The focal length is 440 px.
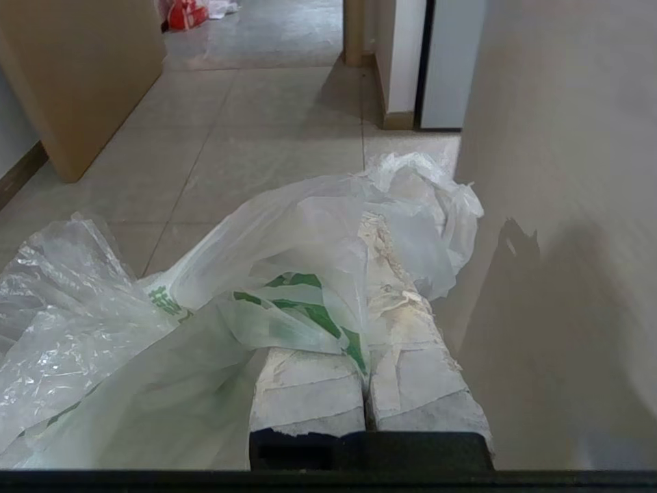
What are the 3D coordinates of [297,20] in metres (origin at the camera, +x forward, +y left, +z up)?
(2.835, 0.204, 1.458)

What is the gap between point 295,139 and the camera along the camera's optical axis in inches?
67.01

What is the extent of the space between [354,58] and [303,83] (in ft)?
1.044

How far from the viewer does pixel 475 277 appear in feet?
1.356

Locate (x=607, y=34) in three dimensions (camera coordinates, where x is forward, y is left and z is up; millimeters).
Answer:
(208, -127, 97)

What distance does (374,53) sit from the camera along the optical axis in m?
2.183

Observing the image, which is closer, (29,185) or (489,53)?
(489,53)

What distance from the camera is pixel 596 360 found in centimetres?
21.5

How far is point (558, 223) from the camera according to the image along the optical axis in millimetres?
254

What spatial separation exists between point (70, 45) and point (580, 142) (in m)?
1.714

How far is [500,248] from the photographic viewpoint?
0.347 m

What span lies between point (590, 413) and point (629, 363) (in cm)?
4.5

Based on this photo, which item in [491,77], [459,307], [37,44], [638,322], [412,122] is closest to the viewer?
[638,322]

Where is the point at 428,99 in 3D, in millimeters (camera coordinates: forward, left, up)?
(1619, -360, 531)

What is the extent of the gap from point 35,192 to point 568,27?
1.689m

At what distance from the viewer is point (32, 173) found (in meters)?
1.554

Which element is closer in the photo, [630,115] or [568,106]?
[630,115]

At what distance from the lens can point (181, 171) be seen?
1.555 m

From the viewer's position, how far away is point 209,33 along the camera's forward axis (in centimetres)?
270.6

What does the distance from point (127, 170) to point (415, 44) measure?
3.652 ft

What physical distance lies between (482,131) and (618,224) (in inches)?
8.33

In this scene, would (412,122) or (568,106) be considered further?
(412,122)

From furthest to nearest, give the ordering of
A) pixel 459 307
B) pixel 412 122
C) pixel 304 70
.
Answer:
1. pixel 304 70
2. pixel 412 122
3. pixel 459 307
